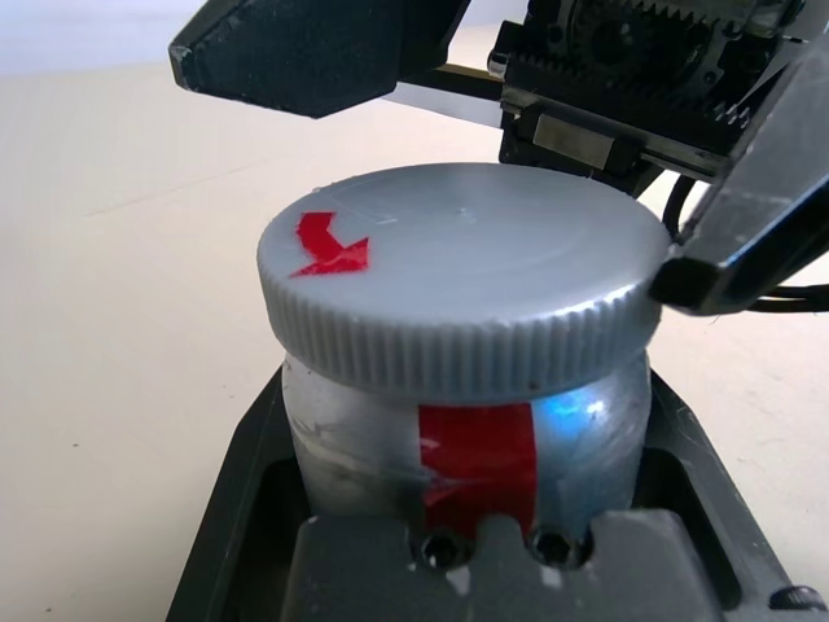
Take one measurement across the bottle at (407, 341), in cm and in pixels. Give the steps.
Physical span: about 5.6 cm
Endpoints: (272, 326), (648, 369)
Apparent span = sqrt((648 - 272)^2 + (369 - 326)^2) = 378 px
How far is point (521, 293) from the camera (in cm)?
6.2
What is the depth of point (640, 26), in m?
0.115
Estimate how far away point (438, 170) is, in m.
0.100
